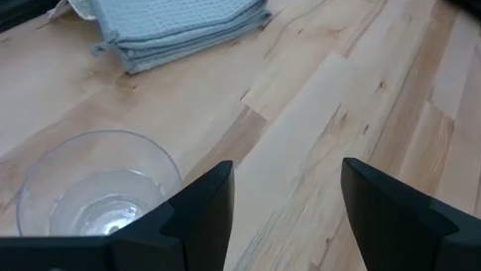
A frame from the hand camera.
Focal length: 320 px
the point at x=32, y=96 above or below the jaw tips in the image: above
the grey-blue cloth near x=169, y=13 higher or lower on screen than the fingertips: higher
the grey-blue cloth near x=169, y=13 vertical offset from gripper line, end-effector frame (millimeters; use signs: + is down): -44
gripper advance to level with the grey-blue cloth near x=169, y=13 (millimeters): 232
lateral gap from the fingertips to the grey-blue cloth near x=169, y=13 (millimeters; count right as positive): -97
